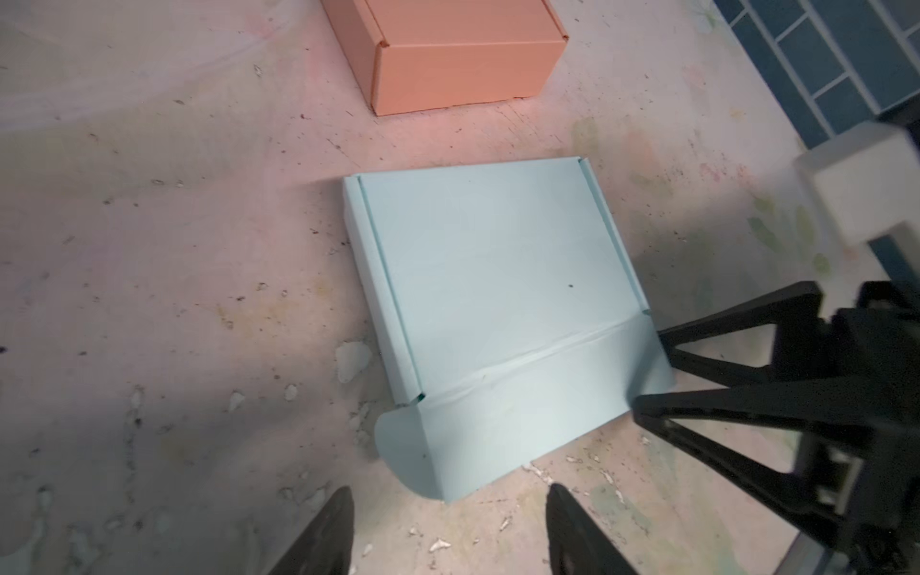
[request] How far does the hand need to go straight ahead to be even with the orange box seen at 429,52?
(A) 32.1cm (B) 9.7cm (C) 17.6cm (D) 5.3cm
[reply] (C)
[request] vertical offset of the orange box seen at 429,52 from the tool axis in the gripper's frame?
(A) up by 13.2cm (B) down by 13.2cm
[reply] (A)
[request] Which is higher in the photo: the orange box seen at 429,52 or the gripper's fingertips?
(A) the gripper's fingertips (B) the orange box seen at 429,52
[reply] (B)
